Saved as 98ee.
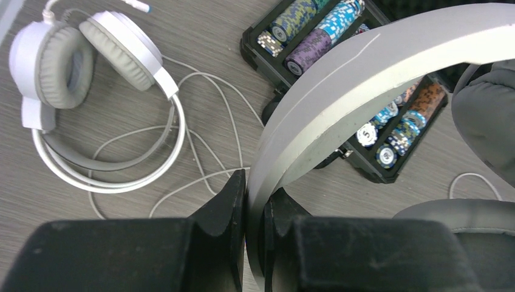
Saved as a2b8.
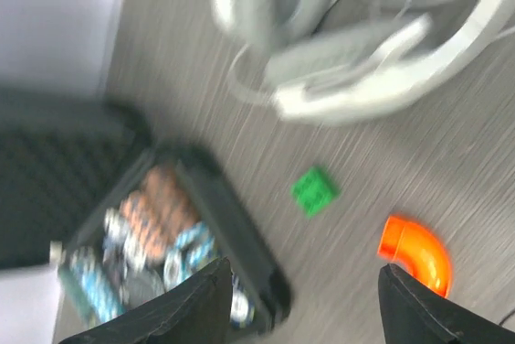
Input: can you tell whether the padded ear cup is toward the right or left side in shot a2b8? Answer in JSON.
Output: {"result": "right"}
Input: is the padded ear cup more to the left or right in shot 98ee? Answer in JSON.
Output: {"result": "left"}
